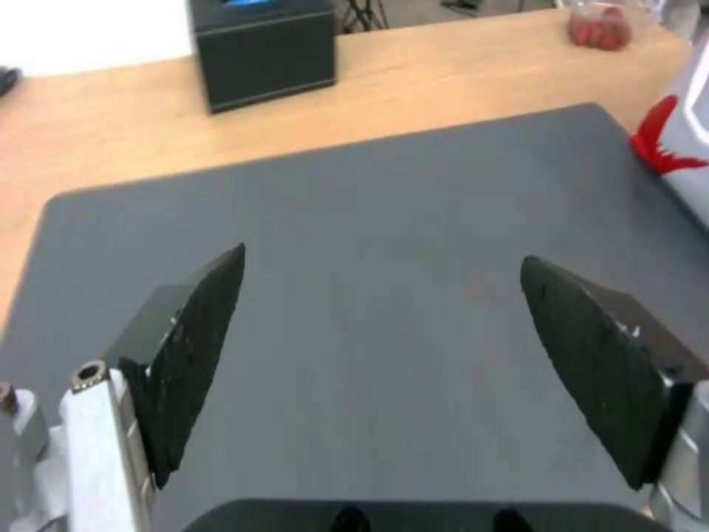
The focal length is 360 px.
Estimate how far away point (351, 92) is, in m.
0.554
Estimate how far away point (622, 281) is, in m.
0.381
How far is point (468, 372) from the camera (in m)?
0.330
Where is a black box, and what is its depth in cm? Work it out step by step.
Location: (262, 49)
Opposite edges: (199, 56), (334, 56)
Size in the image = 334 - 199 = 135 px
Real size ~ 19.2 cm
Distance from the camera = focal length * real size / size in the image = 360 * 19.2 / 135 = 51.2 cm
